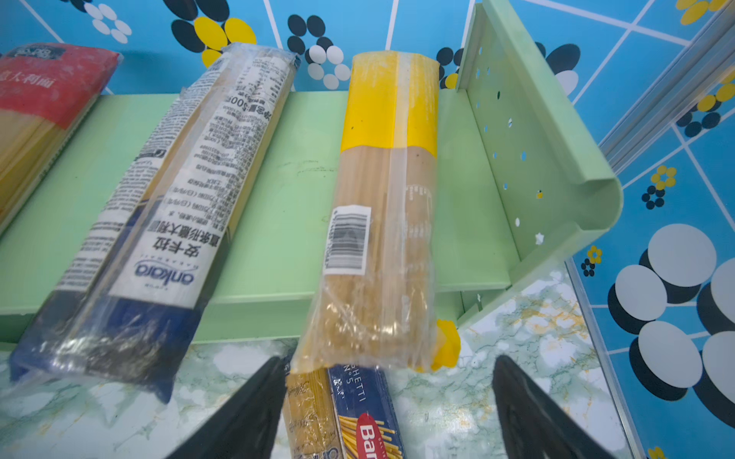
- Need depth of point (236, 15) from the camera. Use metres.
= 0.283
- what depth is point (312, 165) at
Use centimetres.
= 21.4
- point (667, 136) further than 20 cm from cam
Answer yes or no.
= yes
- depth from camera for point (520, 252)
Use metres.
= 0.177
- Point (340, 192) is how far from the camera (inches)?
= 6.2
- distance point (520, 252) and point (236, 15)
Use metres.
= 0.366
